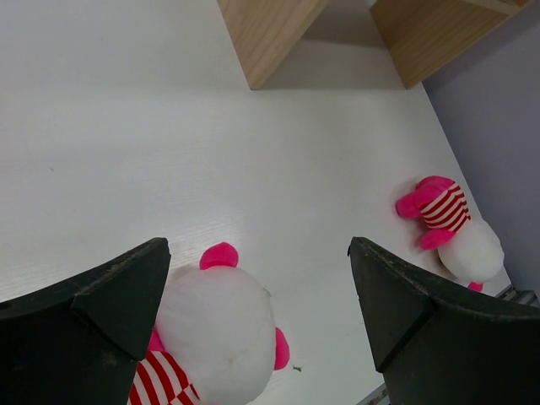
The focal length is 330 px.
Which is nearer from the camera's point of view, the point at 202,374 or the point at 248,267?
the point at 202,374

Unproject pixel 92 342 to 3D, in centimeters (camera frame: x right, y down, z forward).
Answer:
(-4.8, 3.6, 8.7)

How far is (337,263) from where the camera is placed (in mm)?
444

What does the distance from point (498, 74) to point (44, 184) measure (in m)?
0.784

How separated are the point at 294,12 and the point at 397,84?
386mm

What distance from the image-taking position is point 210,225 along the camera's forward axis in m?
0.369

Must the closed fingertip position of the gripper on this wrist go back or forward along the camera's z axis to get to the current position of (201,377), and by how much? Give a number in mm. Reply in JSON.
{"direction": "forward", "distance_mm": 101}

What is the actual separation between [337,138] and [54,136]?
37.7 centimetres

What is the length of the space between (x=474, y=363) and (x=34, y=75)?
0.409 meters

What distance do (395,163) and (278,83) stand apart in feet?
0.818

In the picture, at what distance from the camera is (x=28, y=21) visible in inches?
13.18

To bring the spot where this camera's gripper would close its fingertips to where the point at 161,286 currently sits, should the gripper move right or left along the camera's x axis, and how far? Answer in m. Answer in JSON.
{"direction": "left", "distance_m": 0.041}

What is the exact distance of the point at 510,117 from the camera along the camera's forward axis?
646 millimetres

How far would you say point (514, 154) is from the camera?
2.141ft

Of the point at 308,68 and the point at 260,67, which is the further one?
the point at 308,68

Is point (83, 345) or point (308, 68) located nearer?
point (83, 345)

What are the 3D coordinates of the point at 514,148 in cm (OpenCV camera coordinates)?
(48.2, -11.8, 65.1)

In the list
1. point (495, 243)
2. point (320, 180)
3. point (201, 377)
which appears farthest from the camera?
point (495, 243)

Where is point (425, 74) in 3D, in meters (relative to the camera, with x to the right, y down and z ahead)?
(0.304, -0.263, 0.648)

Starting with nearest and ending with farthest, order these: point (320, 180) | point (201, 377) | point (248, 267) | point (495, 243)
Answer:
point (201, 377)
point (248, 267)
point (320, 180)
point (495, 243)

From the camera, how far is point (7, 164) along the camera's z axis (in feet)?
0.943

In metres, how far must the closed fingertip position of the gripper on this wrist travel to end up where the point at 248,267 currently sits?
0.233

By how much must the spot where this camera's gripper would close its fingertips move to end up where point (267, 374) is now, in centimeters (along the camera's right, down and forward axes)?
(0.1, 12.8, 13.3)

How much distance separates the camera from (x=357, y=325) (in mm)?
429

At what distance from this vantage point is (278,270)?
0.394m

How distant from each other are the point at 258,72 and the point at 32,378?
1.423 ft

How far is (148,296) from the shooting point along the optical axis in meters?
0.124
